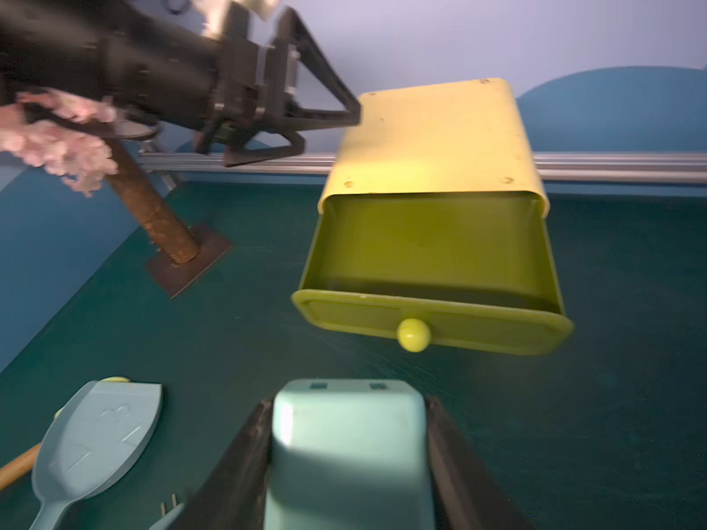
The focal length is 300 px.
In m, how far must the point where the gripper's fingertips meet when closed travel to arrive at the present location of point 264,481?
0.028

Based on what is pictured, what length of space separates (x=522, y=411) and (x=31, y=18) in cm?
50.1

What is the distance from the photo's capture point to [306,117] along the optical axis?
201 mm

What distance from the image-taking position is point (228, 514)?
63 mm

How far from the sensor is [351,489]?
8.1 centimetres

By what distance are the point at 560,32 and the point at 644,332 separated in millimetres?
369

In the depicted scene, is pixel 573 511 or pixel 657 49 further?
pixel 657 49

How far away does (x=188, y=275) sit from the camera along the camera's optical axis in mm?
581

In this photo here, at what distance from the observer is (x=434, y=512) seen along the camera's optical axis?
3.22 inches

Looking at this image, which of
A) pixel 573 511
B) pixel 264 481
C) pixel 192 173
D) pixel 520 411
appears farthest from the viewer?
pixel 192 173

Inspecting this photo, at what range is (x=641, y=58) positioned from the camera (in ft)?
1.290

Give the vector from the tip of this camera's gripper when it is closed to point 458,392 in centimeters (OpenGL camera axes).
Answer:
(12.8, -9.7, -28.1)

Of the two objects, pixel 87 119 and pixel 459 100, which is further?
pixel 459 100

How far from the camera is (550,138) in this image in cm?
48.1

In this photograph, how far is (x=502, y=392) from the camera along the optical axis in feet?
1.215

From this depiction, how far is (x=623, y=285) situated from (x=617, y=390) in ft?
0.485

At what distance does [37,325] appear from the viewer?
0.568 m

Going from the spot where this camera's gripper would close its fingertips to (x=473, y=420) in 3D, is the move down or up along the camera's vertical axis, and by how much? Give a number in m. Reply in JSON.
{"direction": "down", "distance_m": 0.118}

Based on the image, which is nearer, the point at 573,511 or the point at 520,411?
the point at 573,511

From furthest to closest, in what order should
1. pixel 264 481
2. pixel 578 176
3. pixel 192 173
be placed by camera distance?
1. pixel 192 173
2. pixel 578 176
3. pixel 264 481

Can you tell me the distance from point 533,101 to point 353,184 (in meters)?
0.354

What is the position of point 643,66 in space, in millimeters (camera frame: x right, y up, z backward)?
(368, 238, -397)

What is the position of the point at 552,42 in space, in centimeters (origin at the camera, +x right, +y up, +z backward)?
(26.3, 27.7, -40.5)

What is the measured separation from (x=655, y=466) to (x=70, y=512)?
0.644 m

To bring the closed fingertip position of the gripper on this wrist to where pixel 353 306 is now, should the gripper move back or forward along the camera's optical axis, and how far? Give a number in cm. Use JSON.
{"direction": "forward", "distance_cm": 14.1}

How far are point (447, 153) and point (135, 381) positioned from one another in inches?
21.13

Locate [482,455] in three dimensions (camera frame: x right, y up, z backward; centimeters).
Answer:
(13.8, -19.1, -33.5)
